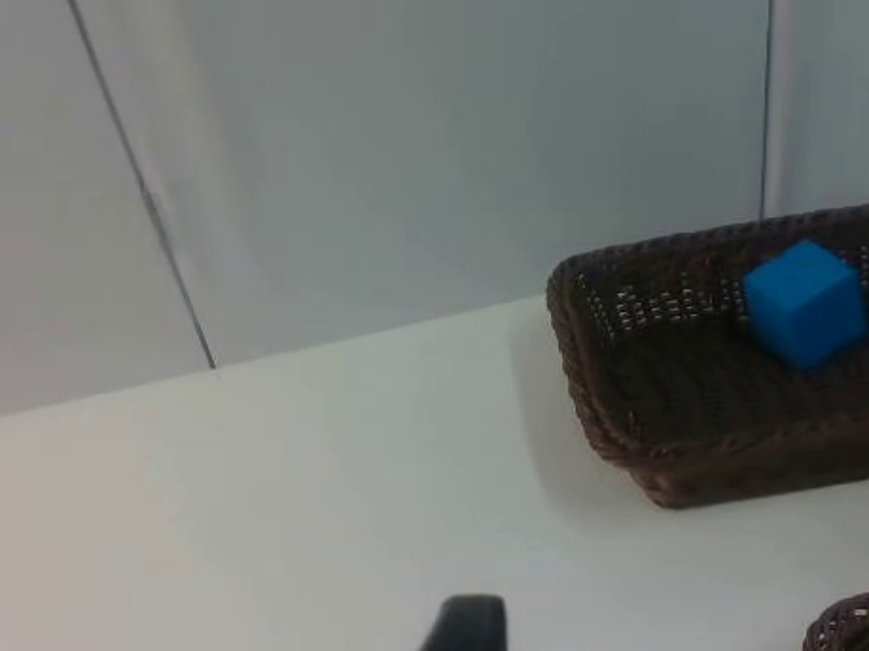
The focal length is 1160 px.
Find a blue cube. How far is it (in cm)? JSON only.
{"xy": [803, 301], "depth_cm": 68.0}
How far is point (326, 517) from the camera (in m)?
0.680
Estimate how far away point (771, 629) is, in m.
0.595
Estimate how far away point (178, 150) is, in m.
0.686
